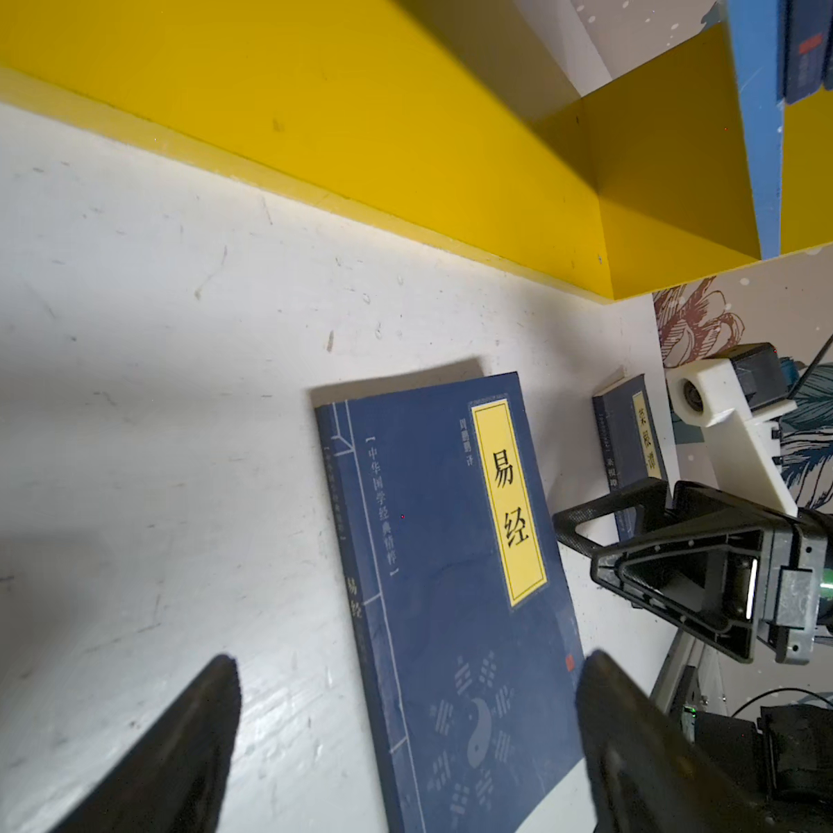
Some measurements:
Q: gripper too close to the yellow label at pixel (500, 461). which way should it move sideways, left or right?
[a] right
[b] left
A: b
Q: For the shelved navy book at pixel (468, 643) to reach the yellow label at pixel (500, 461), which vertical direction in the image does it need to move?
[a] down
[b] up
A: b
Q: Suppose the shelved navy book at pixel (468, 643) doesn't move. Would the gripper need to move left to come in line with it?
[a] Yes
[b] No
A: b
